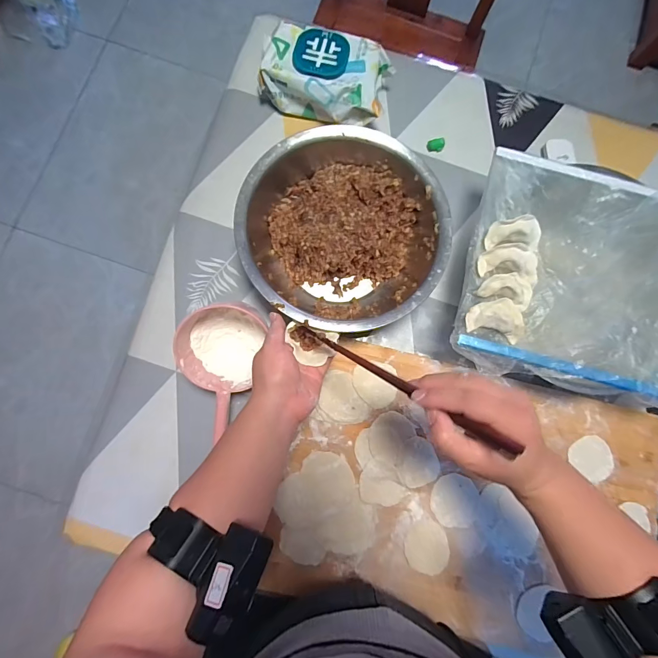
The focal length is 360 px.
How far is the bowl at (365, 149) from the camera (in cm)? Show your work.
Edges: (234, 228), (452, 228)
True size: about 30.3 cm
Size in the image = 452 - 234 = 218 px
Depth = focal length * true size / size in the image = 360 * 30.3 / 218 = 50.0 cm
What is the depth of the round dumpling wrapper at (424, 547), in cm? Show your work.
Edges: (427, 517), (428, 575)
True size: about 7.9 cm
Size in the image = sqrt((428 - 427)^2 + (575 - 517)^2) = 58 px
Depth = focal length * true size / size in the image = 360 * 7.9 / 58 = 49.0 cm
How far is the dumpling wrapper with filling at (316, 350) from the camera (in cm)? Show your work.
Edges: (285, 339), (333, 352)
True size: about 5.9 cm
Size in the image = sqrt((333 - 285)^2 + (352 - 339)^2) = 50 px
Depth = focal length * true size / size in the image = 360 * 5.9 / 50 = 42.5 cm
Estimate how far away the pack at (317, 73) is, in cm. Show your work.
Edges: (261, 58), (384, 86)
True size: about 19.3 cm
Size in the image = sqrt((384 - 261)^2 + (86 - 58)^2) = 126 px
Depth = focal length * true size / size in the image = 360 * 19.3 / 126 = 55.1 cm
